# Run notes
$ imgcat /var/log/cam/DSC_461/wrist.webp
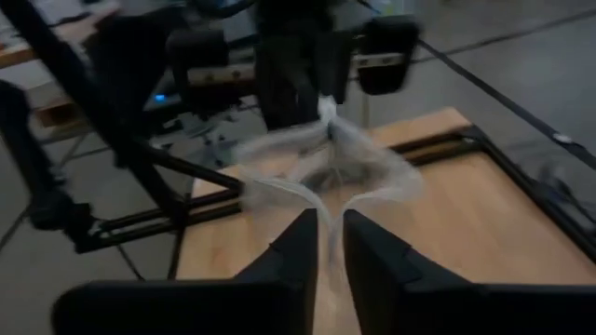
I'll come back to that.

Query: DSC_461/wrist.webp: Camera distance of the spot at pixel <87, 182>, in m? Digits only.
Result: 2.53
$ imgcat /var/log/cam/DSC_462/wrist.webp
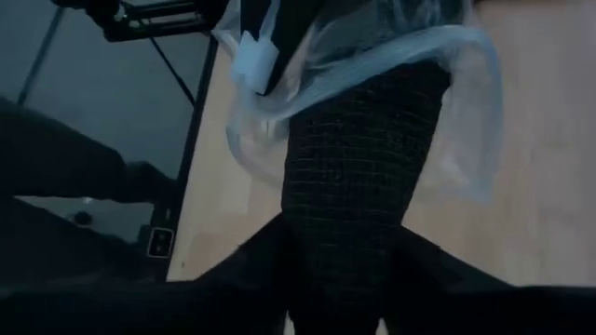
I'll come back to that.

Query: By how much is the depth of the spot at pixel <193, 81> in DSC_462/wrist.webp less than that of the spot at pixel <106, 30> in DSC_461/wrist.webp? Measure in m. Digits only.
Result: 0.71
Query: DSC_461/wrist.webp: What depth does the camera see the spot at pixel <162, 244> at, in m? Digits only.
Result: 0.72
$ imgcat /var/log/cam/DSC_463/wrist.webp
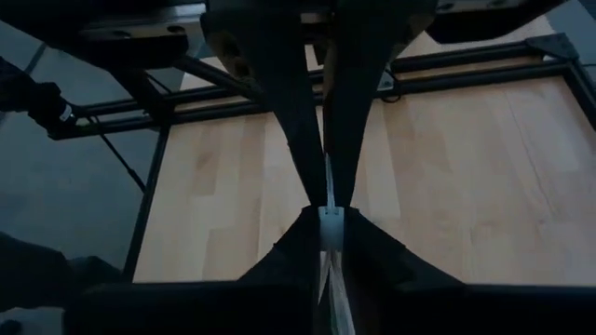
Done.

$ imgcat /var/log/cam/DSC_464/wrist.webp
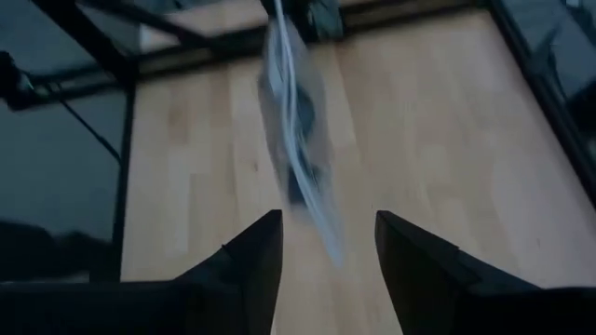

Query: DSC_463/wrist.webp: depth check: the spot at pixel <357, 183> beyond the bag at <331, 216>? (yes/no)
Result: Yes.
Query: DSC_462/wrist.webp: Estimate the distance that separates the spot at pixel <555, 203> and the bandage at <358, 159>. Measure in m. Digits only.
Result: 0.42
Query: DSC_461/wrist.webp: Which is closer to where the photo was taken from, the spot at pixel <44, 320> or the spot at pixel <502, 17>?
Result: spot at pixel <44, 320>
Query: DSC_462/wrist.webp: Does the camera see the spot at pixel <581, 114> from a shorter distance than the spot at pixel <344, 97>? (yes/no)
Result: No.
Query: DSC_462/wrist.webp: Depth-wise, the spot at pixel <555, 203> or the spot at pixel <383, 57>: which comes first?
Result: spot at pixel <383, 57>
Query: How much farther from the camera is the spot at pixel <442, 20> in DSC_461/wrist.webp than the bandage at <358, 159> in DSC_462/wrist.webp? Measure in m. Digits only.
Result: 3.28
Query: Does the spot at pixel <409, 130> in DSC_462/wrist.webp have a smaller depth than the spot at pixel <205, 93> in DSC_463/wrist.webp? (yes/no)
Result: Yes.
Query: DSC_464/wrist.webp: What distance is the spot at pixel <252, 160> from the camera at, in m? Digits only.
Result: 0.53
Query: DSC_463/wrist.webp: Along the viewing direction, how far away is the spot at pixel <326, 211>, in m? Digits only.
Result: 0.10
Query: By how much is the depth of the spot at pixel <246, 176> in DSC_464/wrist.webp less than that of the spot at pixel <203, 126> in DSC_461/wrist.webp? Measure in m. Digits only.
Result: 1.19
